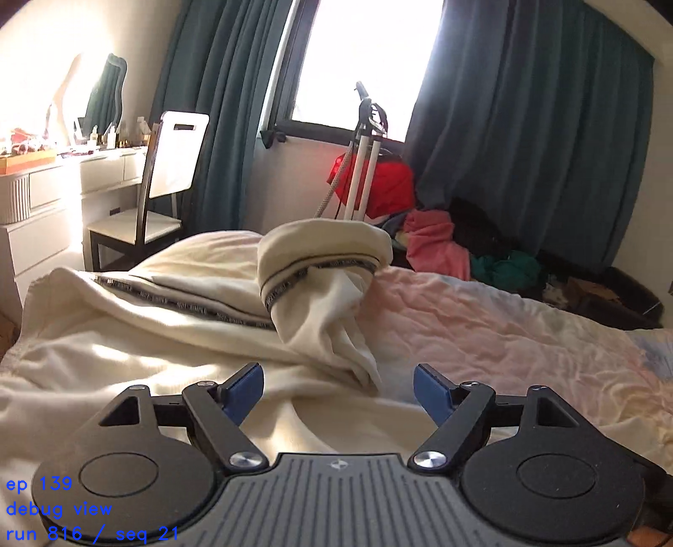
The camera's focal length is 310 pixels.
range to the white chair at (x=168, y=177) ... 1.108 m
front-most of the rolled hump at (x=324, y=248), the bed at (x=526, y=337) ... the rolled hump
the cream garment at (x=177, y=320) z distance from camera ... 0.328 m
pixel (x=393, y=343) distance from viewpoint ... 0.417 m
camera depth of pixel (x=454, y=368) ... 0.396 m
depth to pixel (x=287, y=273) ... 0.363 m
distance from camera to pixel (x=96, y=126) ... 1.063 m
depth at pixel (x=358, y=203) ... 1.358 m
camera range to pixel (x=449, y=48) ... 1.184 m
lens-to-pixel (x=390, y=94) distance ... 1.448 m
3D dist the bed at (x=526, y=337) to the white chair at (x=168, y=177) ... 1.337 m
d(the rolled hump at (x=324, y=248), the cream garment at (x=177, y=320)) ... 0.196 m
